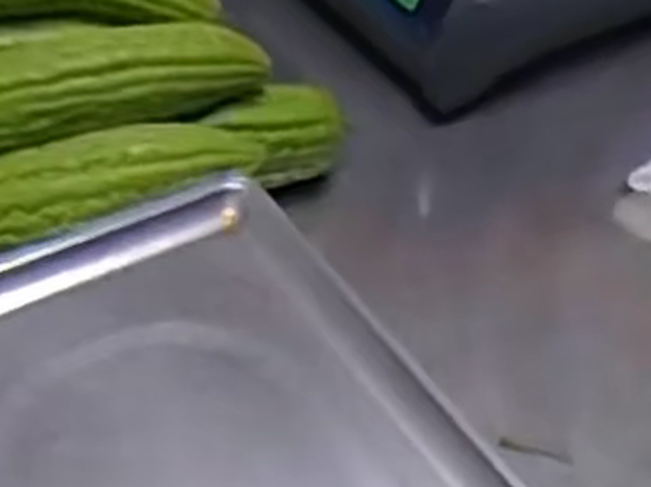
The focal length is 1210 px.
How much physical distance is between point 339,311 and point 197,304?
0.220ft

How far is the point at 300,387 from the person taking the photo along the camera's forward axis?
547 millimetres

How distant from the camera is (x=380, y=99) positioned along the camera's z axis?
2.837ft

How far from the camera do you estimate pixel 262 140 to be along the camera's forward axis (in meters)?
0.743

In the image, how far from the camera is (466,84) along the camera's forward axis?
0.857 meters

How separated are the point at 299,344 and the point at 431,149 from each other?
1.044ft

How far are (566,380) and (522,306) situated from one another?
0.210 ft

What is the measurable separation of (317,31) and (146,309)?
41.0 centimetres

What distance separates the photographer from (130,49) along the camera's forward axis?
69.0cm

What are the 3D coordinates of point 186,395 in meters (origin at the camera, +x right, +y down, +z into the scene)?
(-0.062, 0.068, 0.536)

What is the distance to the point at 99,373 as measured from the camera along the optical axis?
0.536 meters

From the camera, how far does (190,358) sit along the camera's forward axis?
54.9 cm

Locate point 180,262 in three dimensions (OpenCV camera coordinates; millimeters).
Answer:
(-71, 9, 595)

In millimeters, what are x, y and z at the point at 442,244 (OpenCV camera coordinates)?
(76, 1, 805)

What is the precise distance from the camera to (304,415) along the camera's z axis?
53.7cm

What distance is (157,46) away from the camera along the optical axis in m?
0.694
